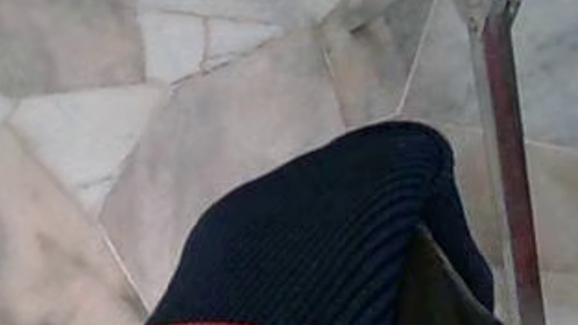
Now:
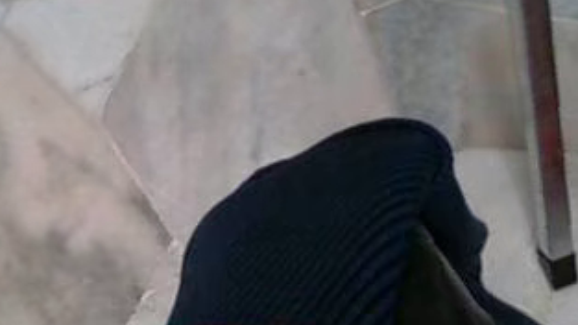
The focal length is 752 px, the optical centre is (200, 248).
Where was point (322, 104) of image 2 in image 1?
hidden
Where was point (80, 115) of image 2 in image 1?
[78, 212]
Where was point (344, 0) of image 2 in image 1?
[336, 116]
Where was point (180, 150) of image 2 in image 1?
[173, 250]
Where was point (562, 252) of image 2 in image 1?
out of view
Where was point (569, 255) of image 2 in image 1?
out of view
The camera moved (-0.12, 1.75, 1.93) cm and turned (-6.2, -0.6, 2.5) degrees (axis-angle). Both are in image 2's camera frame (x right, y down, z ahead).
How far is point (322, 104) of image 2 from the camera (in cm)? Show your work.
Match in image 1: hidden, so can't triangulate
Estimated depth ≈ 72.4 cm
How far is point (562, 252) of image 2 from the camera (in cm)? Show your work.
Match in image 1: out of view, so can't triangulate
Estimated depth ≈ 60.4 cm
